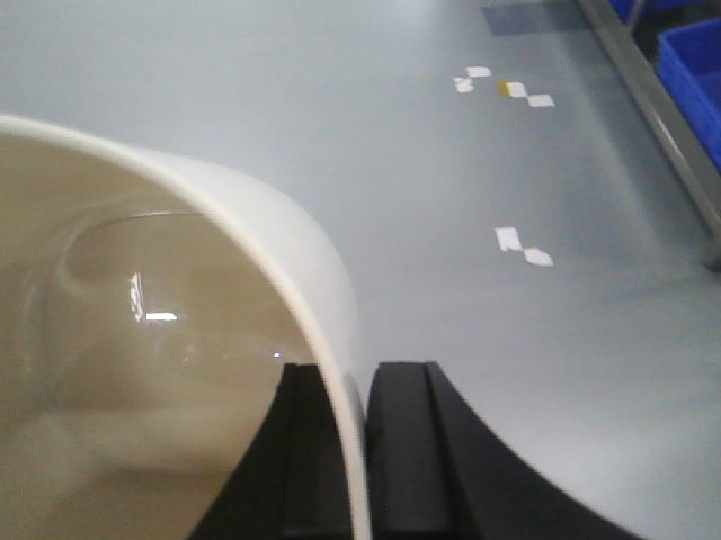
Say the depth of the point at (x=561, y=290).
Answer:
1229mm
Say the depth of the point at (x=144, y=222).
Answer:
159mm
Say the depth of the point at (x=243, y=420).
Answer:
173mm
Say the depth of the point at (x=700, y=464).
Answer:
980mm
Say the depth of the point at (x=417, y=57).
Answer:
1832mm
